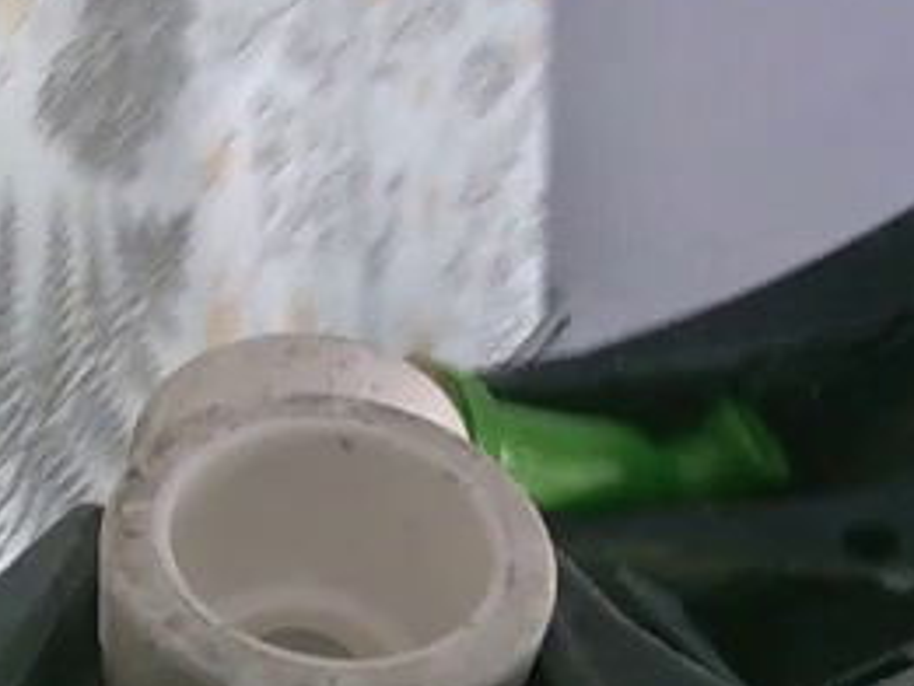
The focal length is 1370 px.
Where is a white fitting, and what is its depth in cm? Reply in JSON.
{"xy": [323, 568], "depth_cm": 12.0}
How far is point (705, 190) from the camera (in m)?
0.773
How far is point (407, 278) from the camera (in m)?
0.517
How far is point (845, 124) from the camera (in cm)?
73.7
